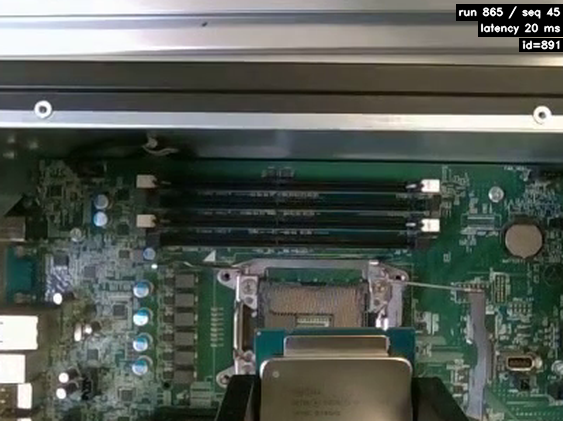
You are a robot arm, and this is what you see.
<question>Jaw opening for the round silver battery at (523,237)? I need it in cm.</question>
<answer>2.2 cm</answer>
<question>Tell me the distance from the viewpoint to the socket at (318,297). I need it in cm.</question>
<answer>29.8 cm</answer>
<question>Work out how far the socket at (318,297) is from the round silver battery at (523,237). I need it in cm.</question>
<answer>11.6 cm</answer>
